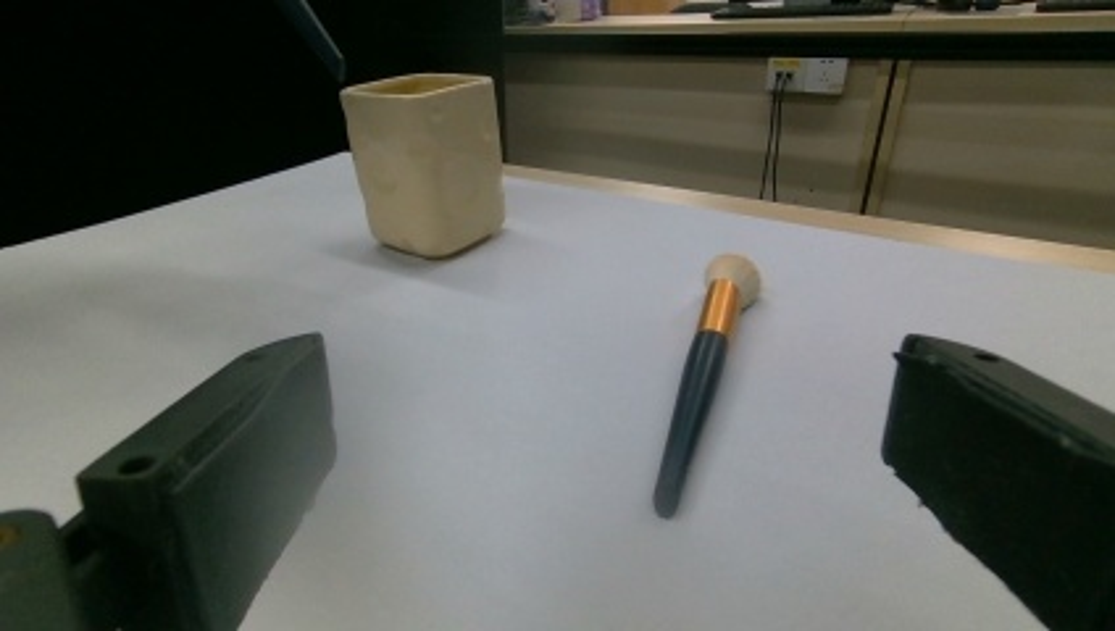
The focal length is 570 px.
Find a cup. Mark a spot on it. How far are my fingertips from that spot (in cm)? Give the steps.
Where the fingertips would meet: pixel (601, 348), depth ≈ 11.2 cm
Cup: pixel (419, 116), depth ≈ 33.9 cm
Forward = object depth − fingertip depth = 33.9 − 11.2 = 22.7 cm
Right of the fingertips ≈ -9.0 cm
Down from the fingertips ≈ -12.4 cm
Total distance = √(forward² + right² + down²) = √(22.7² + (-9.0)² + (-12.4)²) = 27.4 cm
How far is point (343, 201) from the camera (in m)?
0.518
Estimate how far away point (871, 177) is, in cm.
135.5
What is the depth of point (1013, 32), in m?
0.872
